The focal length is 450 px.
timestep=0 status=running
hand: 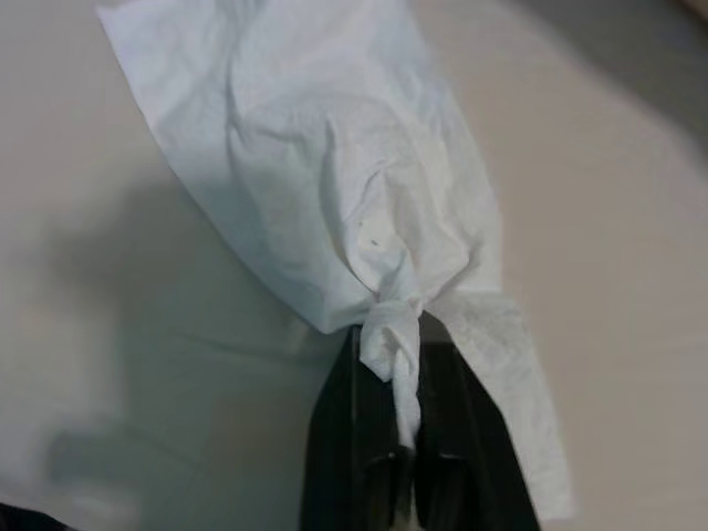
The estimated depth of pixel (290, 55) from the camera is 12.4 cm.
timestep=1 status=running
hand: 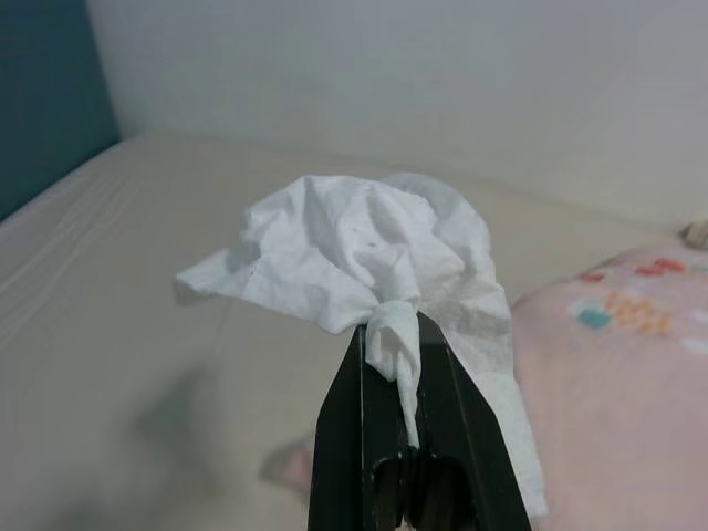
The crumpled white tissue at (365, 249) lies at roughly 12.8 cm from the camera.
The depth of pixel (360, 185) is 14.5 cm.
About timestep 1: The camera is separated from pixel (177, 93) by 85.9 cm.
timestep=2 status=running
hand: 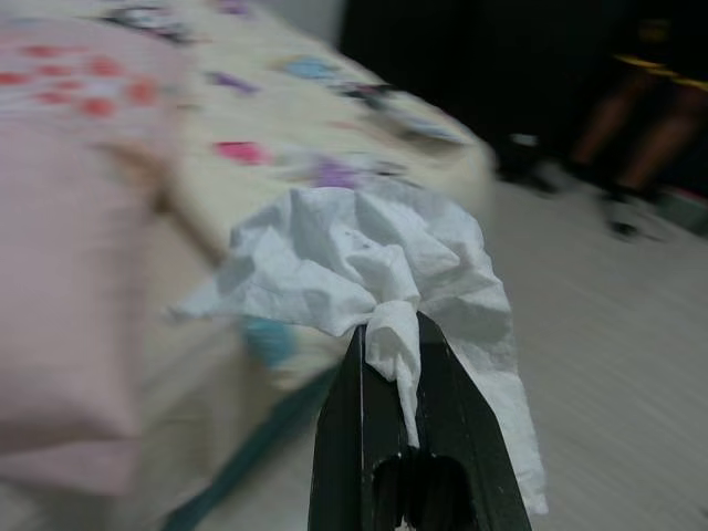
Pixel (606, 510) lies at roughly 89.3 cm from the camera.
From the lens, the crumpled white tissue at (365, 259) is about 11.7 cm away.
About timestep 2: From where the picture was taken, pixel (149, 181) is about 53.1 cm away.
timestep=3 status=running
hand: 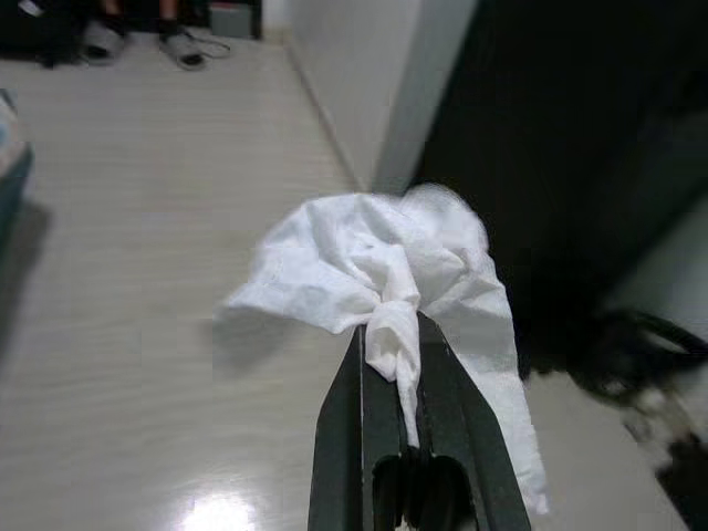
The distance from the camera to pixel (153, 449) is 80.9 cm.
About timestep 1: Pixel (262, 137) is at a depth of 88.4 cm.
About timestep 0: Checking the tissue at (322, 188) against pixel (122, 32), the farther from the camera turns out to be pixel (122, 32).
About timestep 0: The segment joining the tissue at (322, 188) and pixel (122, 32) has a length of 8.7 cm.
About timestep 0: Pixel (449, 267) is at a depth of 10.5 cm.
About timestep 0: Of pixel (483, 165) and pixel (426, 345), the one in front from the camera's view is pixel (426, 345).
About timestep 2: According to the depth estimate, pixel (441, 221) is 13.0 cm from the camera.
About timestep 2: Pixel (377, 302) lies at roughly 10.9 cm from the camera.
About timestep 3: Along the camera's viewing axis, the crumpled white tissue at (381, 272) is 11.1 cm out.
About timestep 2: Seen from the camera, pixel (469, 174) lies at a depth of 91.5 cm.
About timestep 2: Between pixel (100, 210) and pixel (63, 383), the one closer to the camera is pixel (63, 383).
